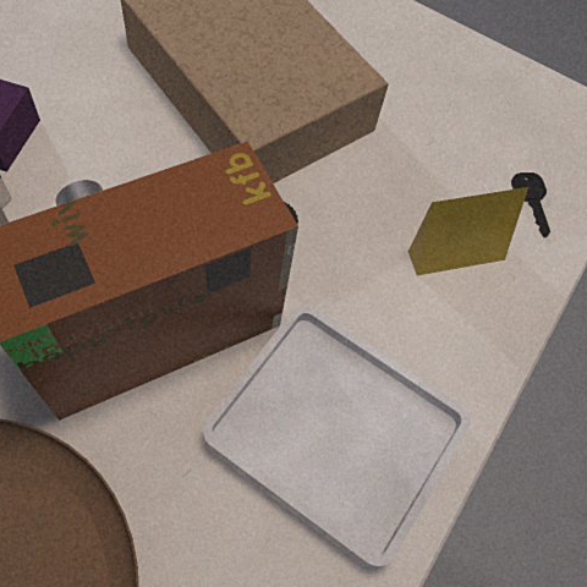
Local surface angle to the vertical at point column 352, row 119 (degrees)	0°
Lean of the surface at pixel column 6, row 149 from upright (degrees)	0°
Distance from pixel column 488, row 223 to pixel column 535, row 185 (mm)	79 mm
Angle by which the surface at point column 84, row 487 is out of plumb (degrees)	64°
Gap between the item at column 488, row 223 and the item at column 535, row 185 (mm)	31 mm
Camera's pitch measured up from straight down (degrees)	28°
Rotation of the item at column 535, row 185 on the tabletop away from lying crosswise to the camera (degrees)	83°
